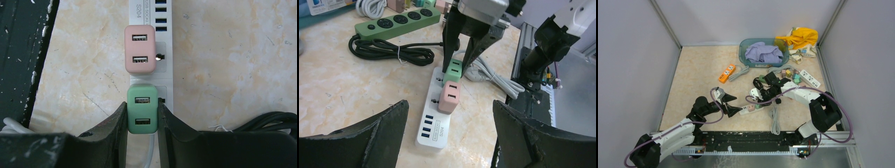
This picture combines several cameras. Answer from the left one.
Does the green plug at <142, 109> measure less than 0.54 in from side to side?
(1) Yes (2) No
2
What is the longest measurement of the green plug at <142, 109>?
(1) 3.2 in (2) 1.6 in
2
I'd like the distance from the camera to the pink plug at <140, 49>.
(1) 4.8 in (2) 2.0 in (3) 3.1 in
1
